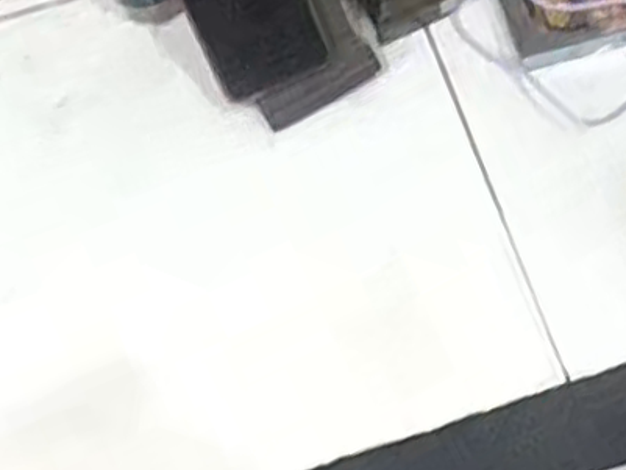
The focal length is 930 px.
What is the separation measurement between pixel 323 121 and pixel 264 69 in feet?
0.16

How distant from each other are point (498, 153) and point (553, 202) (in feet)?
0.16

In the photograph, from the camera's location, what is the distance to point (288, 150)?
24.79 inches

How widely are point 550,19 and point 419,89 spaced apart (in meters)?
0.10

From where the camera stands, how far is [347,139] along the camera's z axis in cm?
62.8

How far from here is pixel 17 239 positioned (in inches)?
25.57

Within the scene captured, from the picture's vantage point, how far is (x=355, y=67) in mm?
634

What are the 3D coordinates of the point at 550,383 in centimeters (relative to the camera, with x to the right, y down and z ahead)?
(14.2, 8.8, 53.2)

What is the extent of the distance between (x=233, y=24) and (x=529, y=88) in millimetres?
195

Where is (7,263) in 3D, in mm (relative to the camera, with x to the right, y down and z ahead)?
(-198, 21, 642)

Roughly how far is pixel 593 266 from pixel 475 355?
0.308 feet

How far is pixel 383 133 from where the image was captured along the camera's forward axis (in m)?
0.63

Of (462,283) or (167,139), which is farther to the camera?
(167,139)

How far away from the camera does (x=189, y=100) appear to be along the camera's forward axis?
661 millimetres

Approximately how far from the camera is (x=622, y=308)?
54.9 centimetres

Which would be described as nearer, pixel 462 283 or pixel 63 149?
pixel 462 283

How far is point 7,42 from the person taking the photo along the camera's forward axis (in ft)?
2.33

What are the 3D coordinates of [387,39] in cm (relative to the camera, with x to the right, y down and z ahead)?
(5.3, -13.0, 64.0)

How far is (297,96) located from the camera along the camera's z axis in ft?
2.07

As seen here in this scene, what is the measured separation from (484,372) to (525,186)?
12.5 centimetres

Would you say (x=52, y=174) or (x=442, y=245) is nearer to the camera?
(x=442, y=245)
